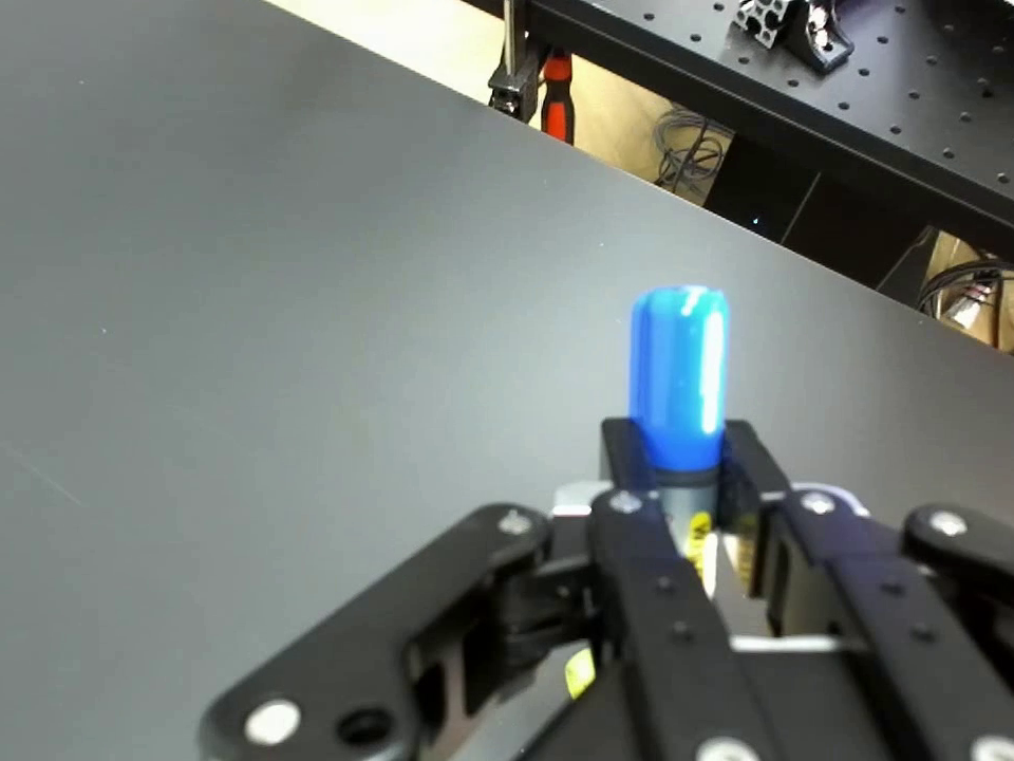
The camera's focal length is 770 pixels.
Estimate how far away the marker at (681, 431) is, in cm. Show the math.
Actual size ~ 1.7 cm
Endpoints: (640, 429), (722, 433)
Size in pixels = sqrt((722 - 640)**2 + (433 - 429)**2) = 82 px
Distance = focal length * actual size / size in pixels = 770 * 1.7 / 82 = 16.0 cm
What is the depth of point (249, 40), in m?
0.476
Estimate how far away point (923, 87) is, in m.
0.430
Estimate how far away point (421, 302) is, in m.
0.403
